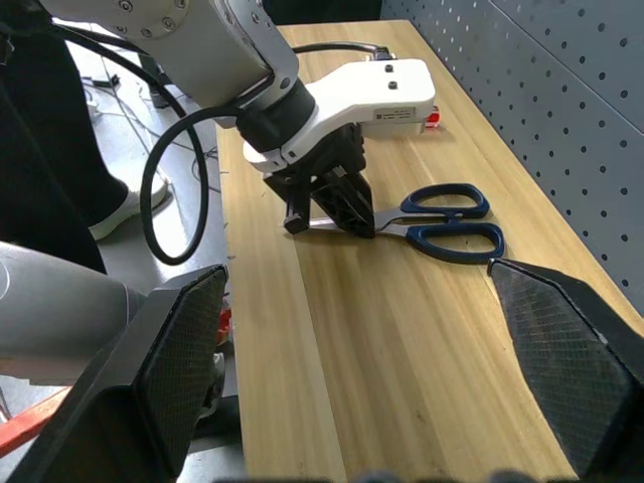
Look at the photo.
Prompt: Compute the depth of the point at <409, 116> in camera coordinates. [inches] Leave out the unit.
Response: 9.2

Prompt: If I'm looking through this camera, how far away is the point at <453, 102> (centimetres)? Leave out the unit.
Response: 43.9

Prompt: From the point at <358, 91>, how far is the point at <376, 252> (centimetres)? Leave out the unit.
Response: 12.8

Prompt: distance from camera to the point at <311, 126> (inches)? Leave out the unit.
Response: 9.3

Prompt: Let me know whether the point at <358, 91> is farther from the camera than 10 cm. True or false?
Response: True.

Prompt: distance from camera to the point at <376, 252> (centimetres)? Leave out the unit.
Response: 31.5

